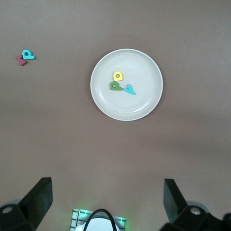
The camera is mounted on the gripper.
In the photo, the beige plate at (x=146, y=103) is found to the right of the gripper.
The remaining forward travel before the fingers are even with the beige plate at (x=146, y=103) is 39.3 cm.
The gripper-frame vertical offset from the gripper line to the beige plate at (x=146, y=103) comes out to 4.3 cm up.
